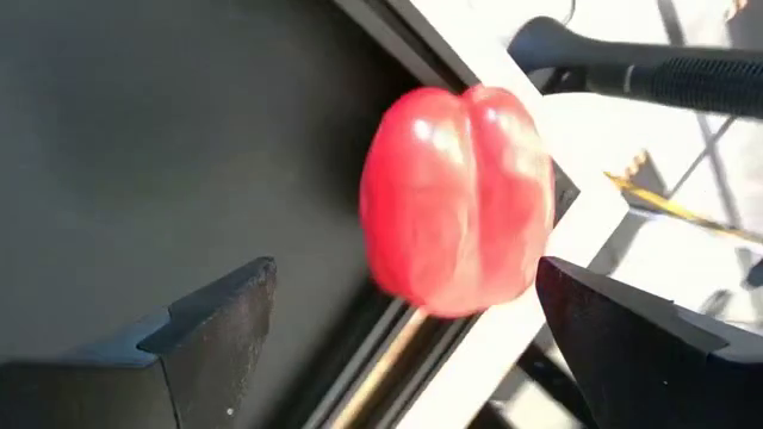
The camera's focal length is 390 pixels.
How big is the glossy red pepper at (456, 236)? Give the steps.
Real size ≈ 10.4 cm
Endpoints: (456, 95), (456, 316)
Size in pixels = 316 - 95 = 221 px
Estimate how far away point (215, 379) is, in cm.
7.4
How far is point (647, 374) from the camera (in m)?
0.069
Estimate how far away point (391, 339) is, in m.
0.254
